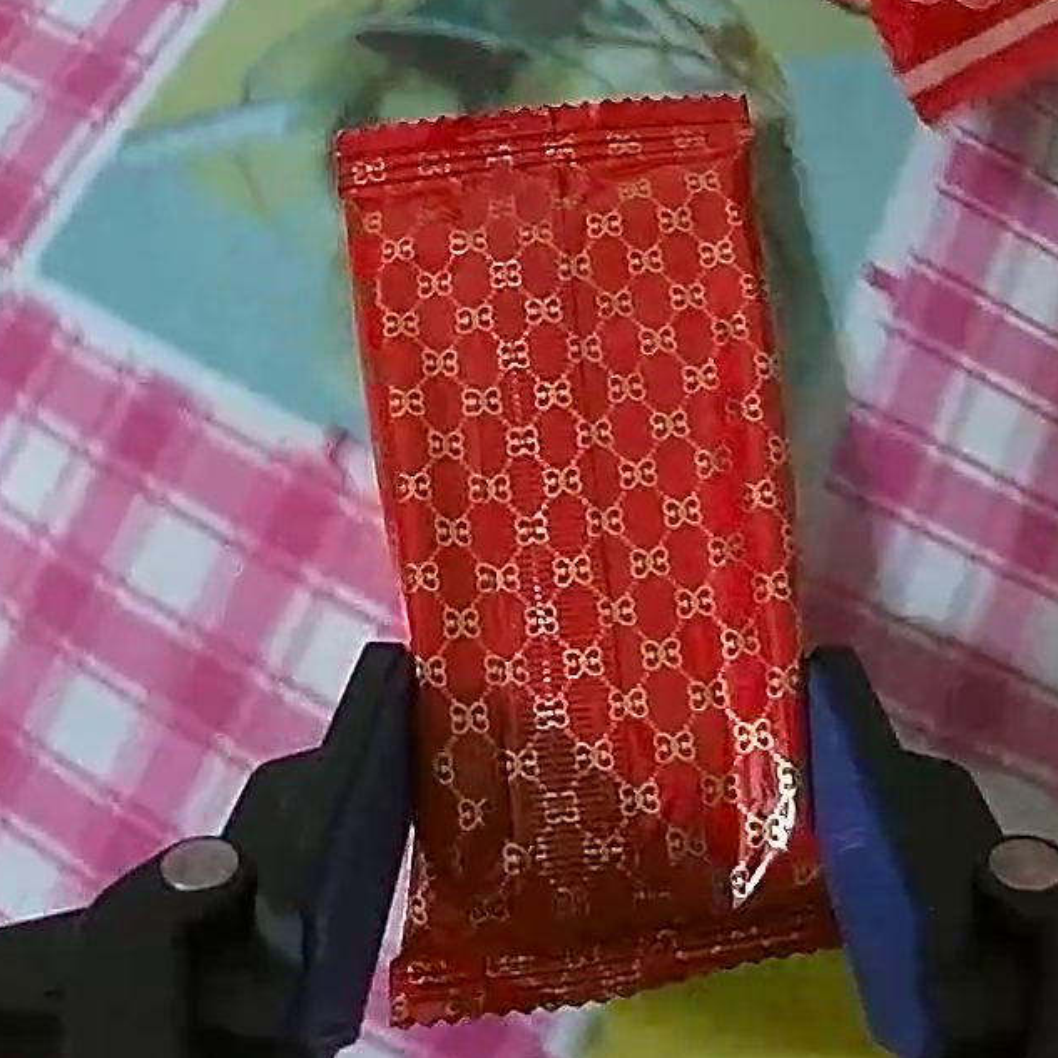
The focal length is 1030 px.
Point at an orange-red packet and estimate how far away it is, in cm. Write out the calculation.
Location: (564, 321)
Endpoints: (399, 573), (790, 535)
Size in the image = √((790 − 399)² + (573 − 535)²) = 393 px
Real size ≈ 4.6 cm
Depth = focal length × real size / size in the image = 1030 × 4.6 / 393 = 12.1 cm
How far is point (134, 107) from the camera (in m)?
0.146
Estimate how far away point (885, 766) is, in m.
0.093
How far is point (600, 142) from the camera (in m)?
0.135
